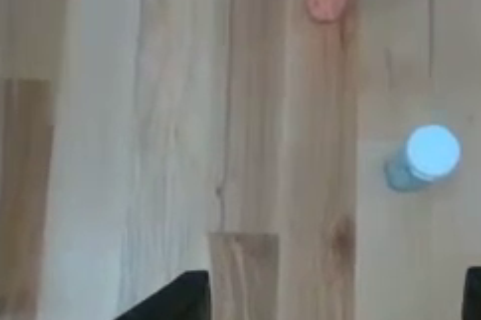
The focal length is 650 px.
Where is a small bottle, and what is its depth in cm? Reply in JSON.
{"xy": [420, 163], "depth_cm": 31.5}
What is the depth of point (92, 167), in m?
0.367
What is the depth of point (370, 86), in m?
0.385
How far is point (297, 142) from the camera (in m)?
0.377
